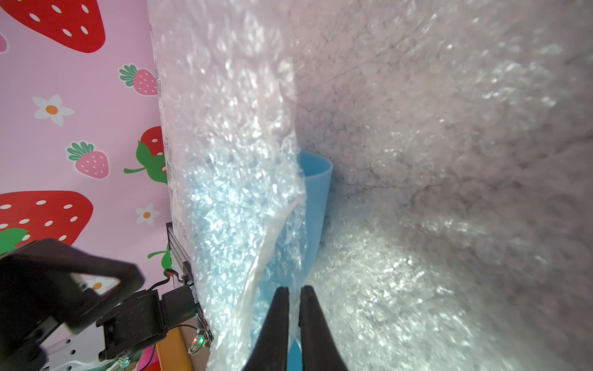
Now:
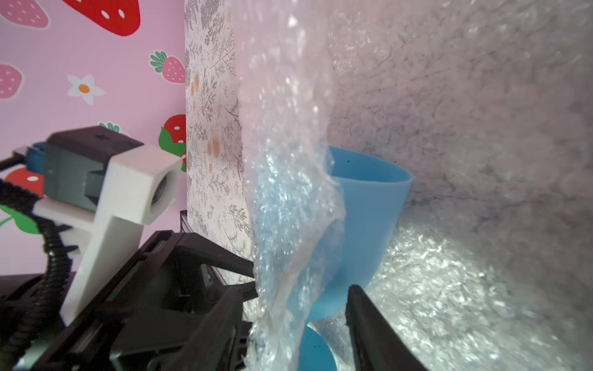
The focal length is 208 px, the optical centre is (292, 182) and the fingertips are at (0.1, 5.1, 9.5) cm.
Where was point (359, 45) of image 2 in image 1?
[290, 46]
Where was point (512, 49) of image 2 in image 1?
[408, 41]
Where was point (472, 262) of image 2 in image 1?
[398, 248]
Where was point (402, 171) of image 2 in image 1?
[326, 162]
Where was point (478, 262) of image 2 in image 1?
[402, 248]
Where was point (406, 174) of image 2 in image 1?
[328, 165]
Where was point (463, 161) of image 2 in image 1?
[382, 152]
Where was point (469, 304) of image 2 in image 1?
[400, 288]
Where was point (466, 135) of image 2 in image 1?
[381, 127]
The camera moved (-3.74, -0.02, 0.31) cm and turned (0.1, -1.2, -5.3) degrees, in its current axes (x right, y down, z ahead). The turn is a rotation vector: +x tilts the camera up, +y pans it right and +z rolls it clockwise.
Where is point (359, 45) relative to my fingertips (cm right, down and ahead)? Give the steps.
Match in image 1: (290, 46)
Lens distortion: small
With the camera's turn undone = (290, 46) rotated by (-0.1, 1.2, 5.3) degrees = (307, 47)
Disparity in x = 307 − 359 = -52 px
Pixels from centre = 307 − 292 = 15 px
Depth = (focal length × move right − pixels from centre × move ahead) ÷ disparity = (208 × (-3.74) − 15 × 0.31) ÷ (-52) = (-777.92 − 4.65) ÷ (-52) = -782.57 ÷ (-52) = 15.0 cm
Right of the camera ≈ 4.9 cm
Down from the camera ≈ -9.2 cm
From the fingertips = (right, down, depth) − fingertips = (4.9, -9.2, 15.0) − (0.1, 5.1, 9.5) = (4.8, -14.3, 5.5) cm
If I closed now, would that point be between the fingertips? no
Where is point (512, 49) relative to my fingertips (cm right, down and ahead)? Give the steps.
Match in image 1: (408, 41)
Lens distortion: small
With the camera's turn undone = (408, 41) rotated by (-0.1, 1.2, 5.3) degrees = (426, 51)
Disparity in x = 426 − 512 = -86 px
Pixels from centre = 426 − 292 = 134 px
Depth = (focal length × move right − pixels from centre × move ahead) ÷ disparity = (208 × (-3.74) − 134 × 0.31) ÷ (-86) = (-777.92 − 41.54) ÷ (-86) = -819.46 ÷ (-86) = 9.5 cm
Right of the camera ≈ 10.1 cm
Down from the camera ≈ -5.7 cm
From the fingertips = (right, down, depth) − fingertips = (10.1, -5.7, 9.5) − (0.1, 5.1, 9.5) = (10.0, -10.8, 0.0) cm
If I closed now, would that point be between the fingertips? no
